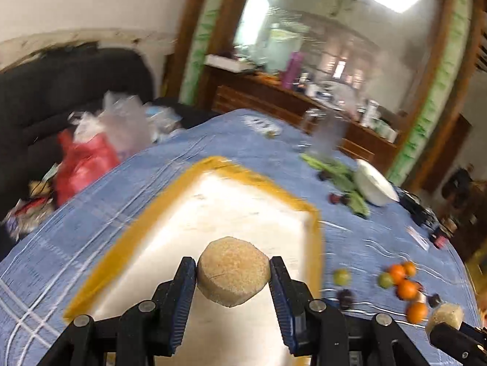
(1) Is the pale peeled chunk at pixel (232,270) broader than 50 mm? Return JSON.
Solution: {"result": false}
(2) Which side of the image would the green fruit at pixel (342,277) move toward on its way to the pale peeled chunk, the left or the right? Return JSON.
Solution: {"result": "left"}
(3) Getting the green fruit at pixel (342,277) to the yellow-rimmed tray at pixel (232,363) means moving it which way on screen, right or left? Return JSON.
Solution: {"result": "left"}
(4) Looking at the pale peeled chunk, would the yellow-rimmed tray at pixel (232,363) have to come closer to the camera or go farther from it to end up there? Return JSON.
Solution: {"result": "closer"}
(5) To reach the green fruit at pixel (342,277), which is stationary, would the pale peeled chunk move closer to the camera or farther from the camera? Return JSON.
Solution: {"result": "farther"}
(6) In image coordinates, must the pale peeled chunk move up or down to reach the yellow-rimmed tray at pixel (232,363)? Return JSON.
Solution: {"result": "down"}
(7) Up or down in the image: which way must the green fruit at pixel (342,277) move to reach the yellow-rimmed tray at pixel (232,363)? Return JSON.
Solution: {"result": "down"}
